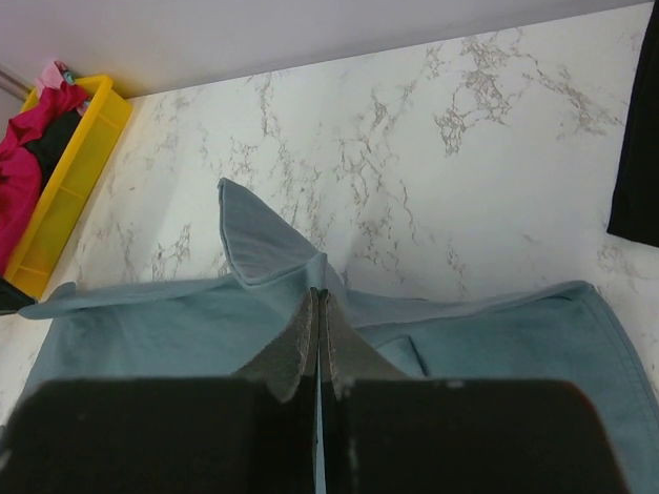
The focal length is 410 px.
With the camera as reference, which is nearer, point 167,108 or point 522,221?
point 522,221

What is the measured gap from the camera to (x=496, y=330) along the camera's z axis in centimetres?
29.1

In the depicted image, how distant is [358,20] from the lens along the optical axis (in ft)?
1.44

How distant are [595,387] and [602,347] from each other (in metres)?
0.03

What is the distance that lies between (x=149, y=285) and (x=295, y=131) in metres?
0.25

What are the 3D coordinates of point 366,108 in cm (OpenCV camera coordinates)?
(3.9, -14.6, 43.5)

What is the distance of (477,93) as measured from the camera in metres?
0.38

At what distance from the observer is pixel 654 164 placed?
277 mm

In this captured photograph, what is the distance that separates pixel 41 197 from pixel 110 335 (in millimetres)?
237

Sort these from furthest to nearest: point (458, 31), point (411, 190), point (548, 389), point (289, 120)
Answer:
point (289, 120) > point (458, 31) > point (411, 190) > point (548, 389)

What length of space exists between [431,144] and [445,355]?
0.635 feet

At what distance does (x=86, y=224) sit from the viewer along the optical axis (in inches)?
23.78

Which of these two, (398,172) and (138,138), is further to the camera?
(138,138)

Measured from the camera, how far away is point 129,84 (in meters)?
0.66

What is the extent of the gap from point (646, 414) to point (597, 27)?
1.012 feet

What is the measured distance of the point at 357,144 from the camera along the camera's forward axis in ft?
1.38

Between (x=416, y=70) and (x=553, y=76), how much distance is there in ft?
0.42

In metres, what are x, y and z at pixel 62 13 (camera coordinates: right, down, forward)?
(-0.353, -0.309, 0.534)

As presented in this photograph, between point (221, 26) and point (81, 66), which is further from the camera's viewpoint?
point (81, 66)

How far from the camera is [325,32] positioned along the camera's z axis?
463 millimetres

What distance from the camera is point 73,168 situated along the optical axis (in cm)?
59.3

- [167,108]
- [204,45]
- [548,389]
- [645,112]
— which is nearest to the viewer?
[548,389]

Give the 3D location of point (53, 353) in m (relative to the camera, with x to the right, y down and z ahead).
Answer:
(-0.360, 0.139, 0.527)
